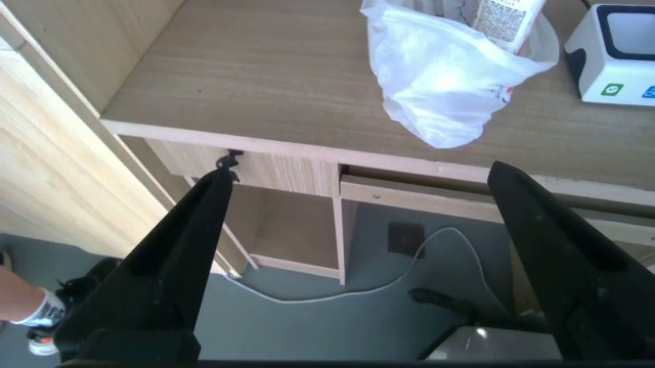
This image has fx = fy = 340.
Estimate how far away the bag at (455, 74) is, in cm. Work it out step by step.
True size ≈ 16.9 cm
Edge pixels: (375, 74), (535, 74)
Apparent size = 535 − 375 = 160 px
Distance = focal length × true size ÷ apparent size = 340 × 16.9 ÷ 160 = 35.9 cm
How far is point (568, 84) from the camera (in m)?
0.416
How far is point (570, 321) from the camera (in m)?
0.085
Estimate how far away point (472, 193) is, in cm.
46.6
